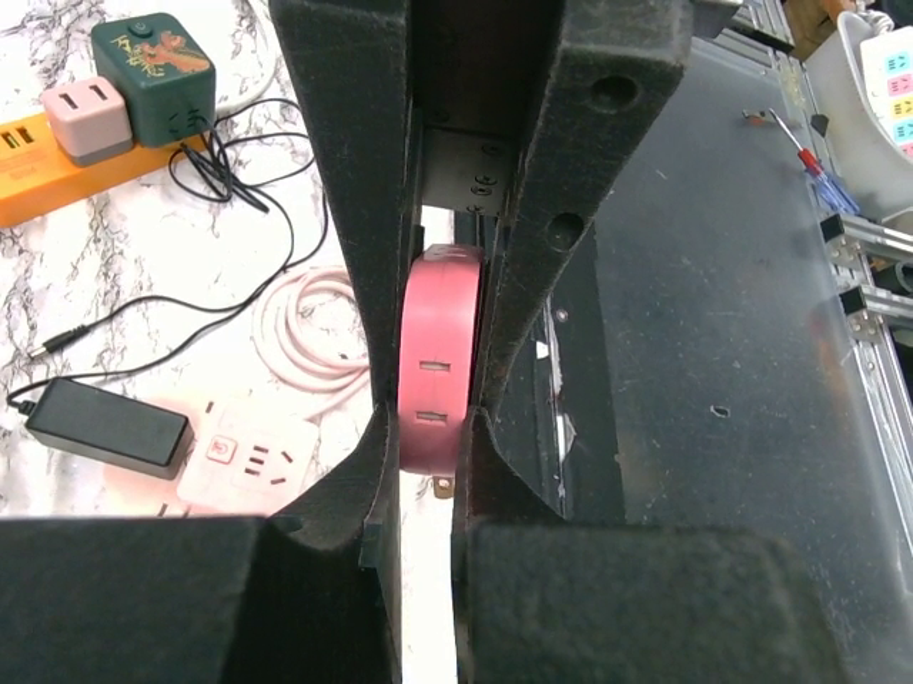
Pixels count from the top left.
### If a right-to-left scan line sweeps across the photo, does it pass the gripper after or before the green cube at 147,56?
before

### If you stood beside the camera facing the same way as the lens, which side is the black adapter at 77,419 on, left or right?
left

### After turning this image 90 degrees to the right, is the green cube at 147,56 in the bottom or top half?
top

